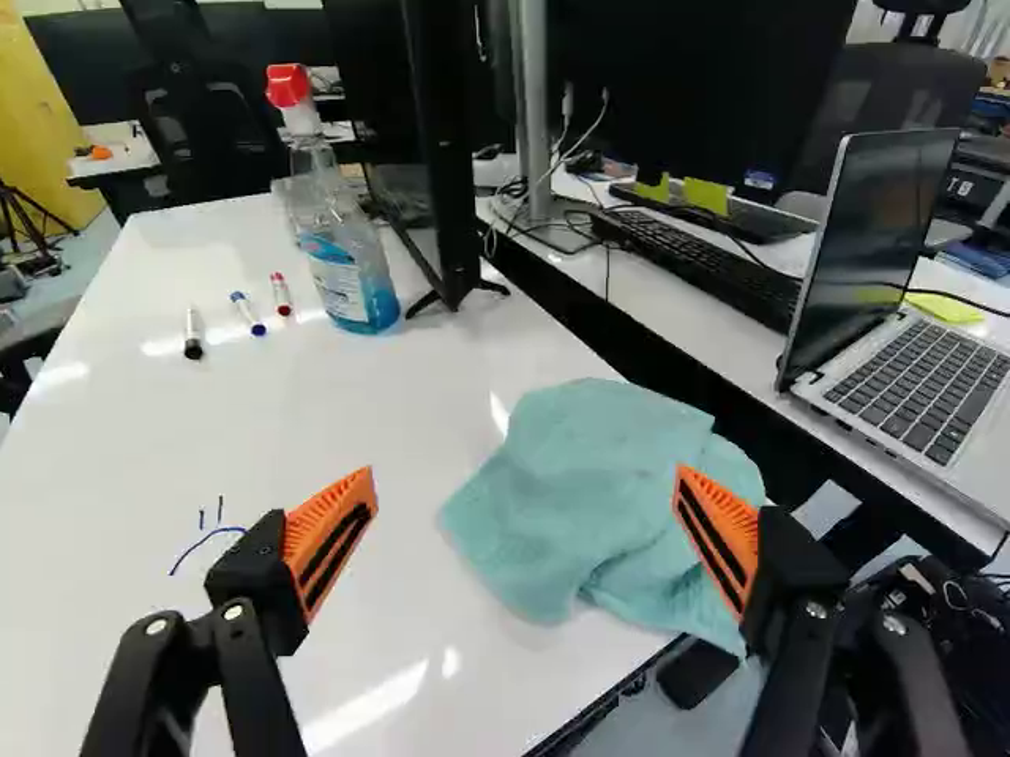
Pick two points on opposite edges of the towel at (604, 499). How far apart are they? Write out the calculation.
Actual span ≈ 18.0 cm
Opposite edges: (588, 601), (623, 383)
Span in pixels = √((623 − 588)² + (601 − 383)²) = 221 px
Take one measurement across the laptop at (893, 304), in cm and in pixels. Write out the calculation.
Actual span ≈ 27.3 cm
Opposite edges: (893, 133), (893, 456)
Span in pixels = 456 − 133 = 323 px
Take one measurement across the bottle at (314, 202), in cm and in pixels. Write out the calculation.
Actual span ≈ 7.0 cm
Opposite edges: (289, 213), (348, 189)
Span in pixels = √((348 − 289)² + (213 − 189)²) = 64 px
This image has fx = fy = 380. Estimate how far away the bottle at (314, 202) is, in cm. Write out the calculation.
Depth = focal length × actual span ÷ span in pixels = 380 × 7.0 ÷ 64 = 41.6 cm
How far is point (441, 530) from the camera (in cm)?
28.7
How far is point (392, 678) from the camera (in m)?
0.217
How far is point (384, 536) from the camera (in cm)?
28.3
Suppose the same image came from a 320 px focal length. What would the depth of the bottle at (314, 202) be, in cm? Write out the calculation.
Depth = focal length × actual span ÷ span in pixels = 320 × 7.0 ÷ 64 = 35.0 cm
